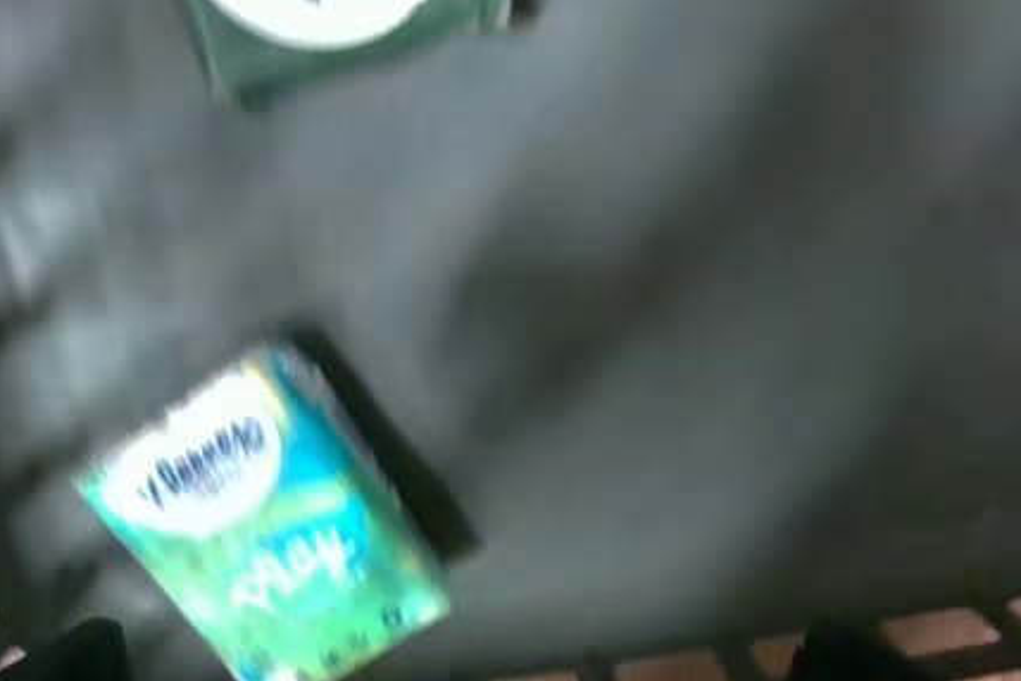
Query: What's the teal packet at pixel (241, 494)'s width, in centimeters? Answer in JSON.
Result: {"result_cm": 5.3}
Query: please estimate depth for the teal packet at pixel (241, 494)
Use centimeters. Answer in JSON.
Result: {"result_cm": 16.6}
